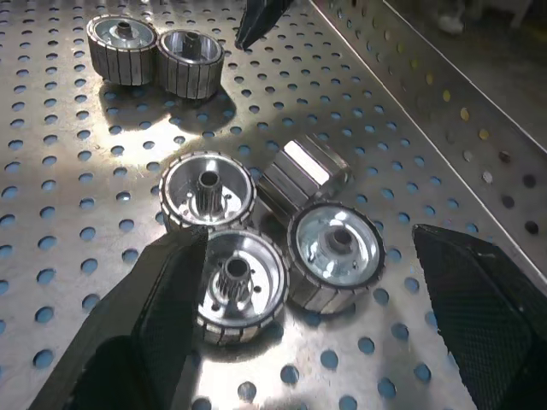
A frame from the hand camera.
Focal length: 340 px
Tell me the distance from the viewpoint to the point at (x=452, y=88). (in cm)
about 20.6 cm
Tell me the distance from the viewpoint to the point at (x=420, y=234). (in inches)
about 3.7 in
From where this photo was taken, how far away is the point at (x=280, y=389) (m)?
about 0.118 m
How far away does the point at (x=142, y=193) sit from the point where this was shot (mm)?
about 156 mm
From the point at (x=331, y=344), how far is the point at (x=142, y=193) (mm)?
about 106 mm
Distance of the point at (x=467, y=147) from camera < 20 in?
yes
